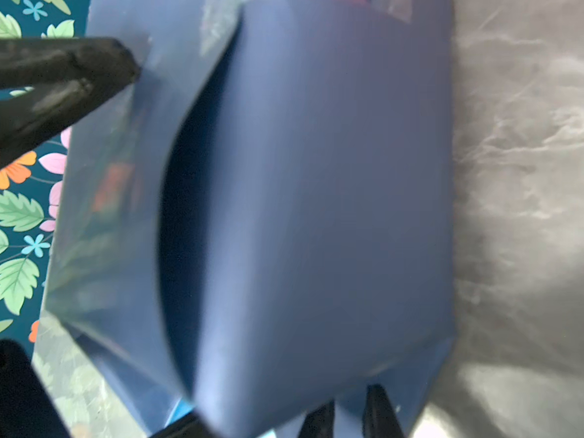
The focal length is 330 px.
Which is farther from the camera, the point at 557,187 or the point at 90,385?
the point at 90,385

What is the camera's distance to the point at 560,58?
8.3cm

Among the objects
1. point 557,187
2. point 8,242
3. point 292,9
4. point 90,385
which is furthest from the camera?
point 8,242

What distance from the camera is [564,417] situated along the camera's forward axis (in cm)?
7.5

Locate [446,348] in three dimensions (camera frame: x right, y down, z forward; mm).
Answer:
(49, 38, 98)

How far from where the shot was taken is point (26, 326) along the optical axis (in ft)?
1.964

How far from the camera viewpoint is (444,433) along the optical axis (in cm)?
9.7

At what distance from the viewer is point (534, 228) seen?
0.274 feet

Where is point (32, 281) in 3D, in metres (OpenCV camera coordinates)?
(-0.399, 0.091, 0.600)

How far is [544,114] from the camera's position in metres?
0.084

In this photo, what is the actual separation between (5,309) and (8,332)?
33mm

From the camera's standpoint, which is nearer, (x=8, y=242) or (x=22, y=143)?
(x=22, y=143)

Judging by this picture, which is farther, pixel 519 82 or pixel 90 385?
pixel 90 385

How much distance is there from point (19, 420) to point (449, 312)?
0.130 m

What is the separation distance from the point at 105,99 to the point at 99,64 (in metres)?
0.015

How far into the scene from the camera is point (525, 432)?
0.265 feet

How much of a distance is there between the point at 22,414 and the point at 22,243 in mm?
582

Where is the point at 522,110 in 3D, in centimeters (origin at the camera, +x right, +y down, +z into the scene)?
(6.9, -3.1, 8.9)

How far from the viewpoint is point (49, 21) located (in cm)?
60.3

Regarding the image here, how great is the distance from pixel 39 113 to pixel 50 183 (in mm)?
586

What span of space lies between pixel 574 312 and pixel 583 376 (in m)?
0.015

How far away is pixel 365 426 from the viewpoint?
0.258 ft

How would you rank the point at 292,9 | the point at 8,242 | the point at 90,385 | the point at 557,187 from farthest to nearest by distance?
the point at 8,242
the point at 90,385
the point at 557,187
the point at 292,9
